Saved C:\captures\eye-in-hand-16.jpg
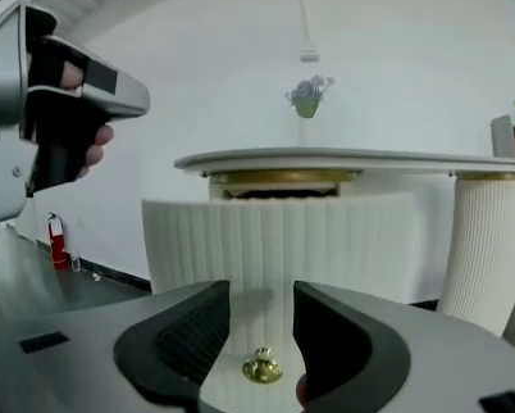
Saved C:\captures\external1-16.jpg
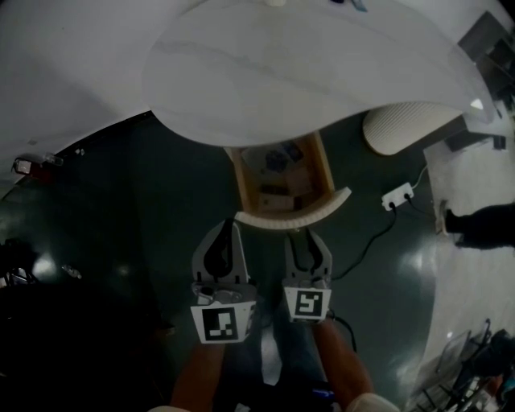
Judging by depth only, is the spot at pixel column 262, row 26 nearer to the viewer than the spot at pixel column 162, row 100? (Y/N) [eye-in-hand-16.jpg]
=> Y
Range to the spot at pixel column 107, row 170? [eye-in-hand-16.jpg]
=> approx. 111.4 cm
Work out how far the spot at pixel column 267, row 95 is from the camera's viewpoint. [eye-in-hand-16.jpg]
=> approx. 83.7 cm
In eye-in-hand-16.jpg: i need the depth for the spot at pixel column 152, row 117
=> approx. 98.8 cm
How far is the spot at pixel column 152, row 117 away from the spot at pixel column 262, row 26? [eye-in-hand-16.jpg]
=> approx. 81.0 cm
